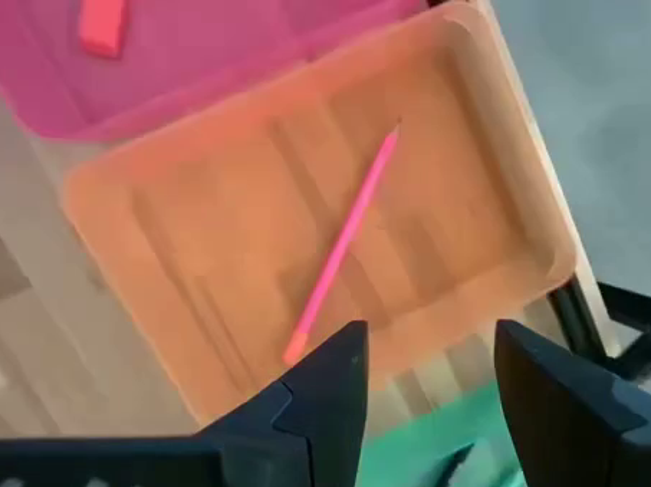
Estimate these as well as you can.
<question>If the pink pencil seen at x=329, y=272 should be pushed away from the red eraser seen at x=99, y=23, do the fingers go on its right or left side in the camera image?</question>
<answer>Left</answer>
<question>Turn this photo 90° to the right: does the pink pencil seen at x=329, y=272 end up below or above the red eraser seen at x=99, y=23?</question>
<answer>Below</answer>
<question>Turn this picture through a half turn: is the orange bin seen at x=207, y=209 then on the right or left of it?</question>
<answer>Right</answer>
<question>If this photo were flipped top to bottom, which half would the part of the orange bin seen at x=207, y=209 appear in, right or left?</question>
<answer>Left</answer>
